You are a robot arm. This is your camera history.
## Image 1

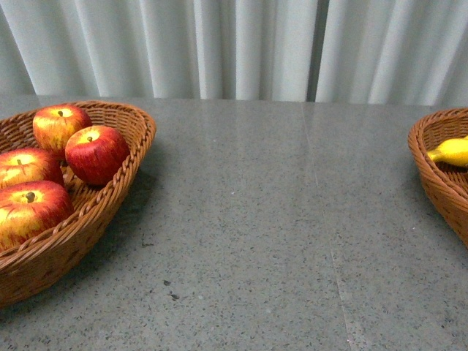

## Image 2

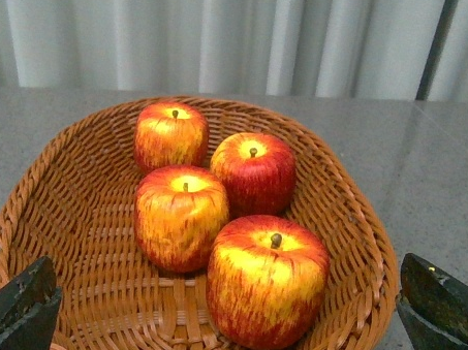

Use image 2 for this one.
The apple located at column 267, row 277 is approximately 0.063 m in width.
